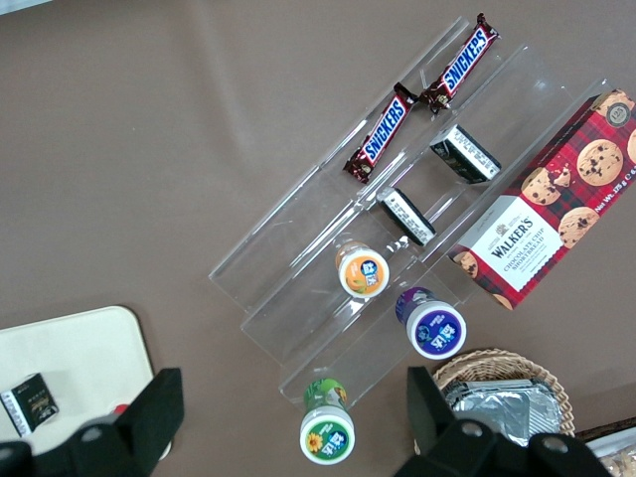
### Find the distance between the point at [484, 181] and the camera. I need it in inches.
~17.4 inches

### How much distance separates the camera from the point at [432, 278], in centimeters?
~55.3 centimeters

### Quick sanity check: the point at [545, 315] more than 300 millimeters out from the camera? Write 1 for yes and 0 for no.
1

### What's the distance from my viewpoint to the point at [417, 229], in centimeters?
~44.7 centimeters

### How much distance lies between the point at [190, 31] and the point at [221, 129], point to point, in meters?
~0.134 meters

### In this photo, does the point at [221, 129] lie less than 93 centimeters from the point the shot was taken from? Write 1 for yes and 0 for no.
1

